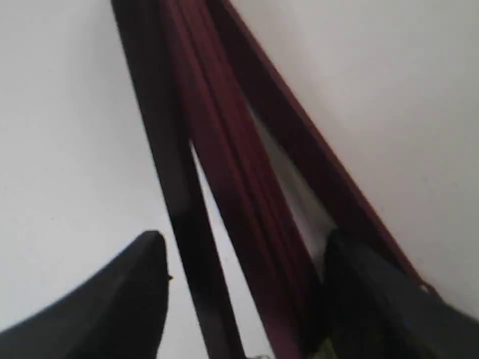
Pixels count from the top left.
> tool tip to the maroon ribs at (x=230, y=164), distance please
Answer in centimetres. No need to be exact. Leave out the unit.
3
